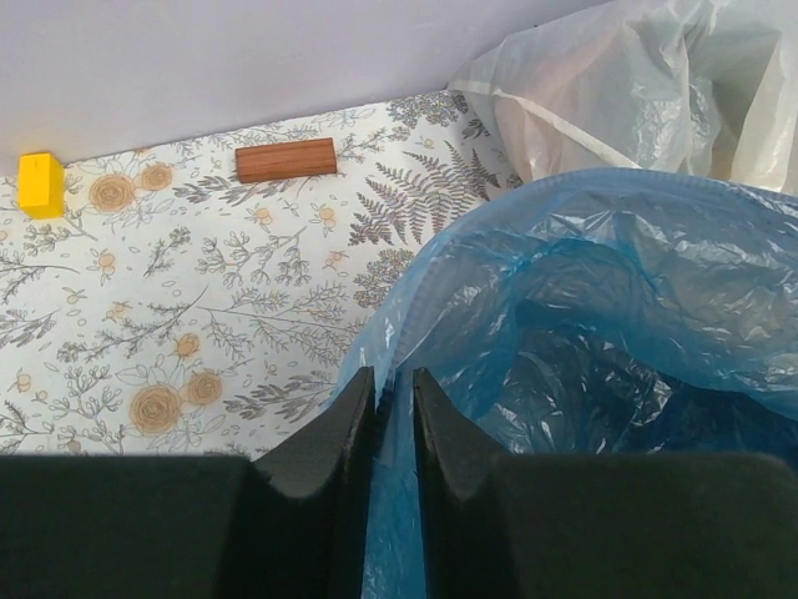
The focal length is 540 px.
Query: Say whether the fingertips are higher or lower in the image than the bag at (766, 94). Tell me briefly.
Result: The fingertips are lower in the image.
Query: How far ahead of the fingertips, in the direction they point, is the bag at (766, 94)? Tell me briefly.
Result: 23.8 centimeters along the approach axis.
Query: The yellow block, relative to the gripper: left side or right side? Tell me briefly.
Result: Pretty sure it's left.
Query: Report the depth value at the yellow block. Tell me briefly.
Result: Its depth is about 45.1 centimeters.
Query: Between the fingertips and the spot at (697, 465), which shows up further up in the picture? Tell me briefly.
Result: The fingertips are further up in the picture.
